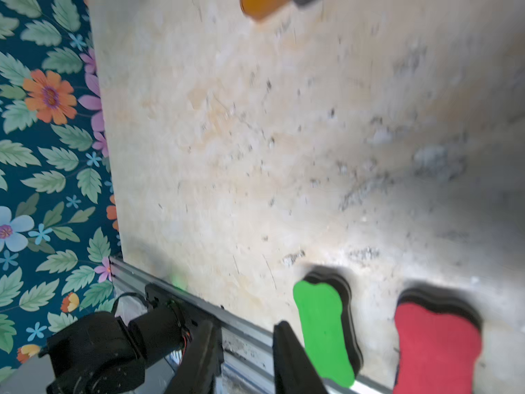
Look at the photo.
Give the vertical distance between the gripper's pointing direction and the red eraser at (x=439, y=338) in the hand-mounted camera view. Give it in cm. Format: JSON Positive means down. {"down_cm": 3.1}
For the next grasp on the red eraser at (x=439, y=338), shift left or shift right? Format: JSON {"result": "right"}
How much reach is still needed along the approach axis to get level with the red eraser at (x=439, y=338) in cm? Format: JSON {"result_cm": 2.0}
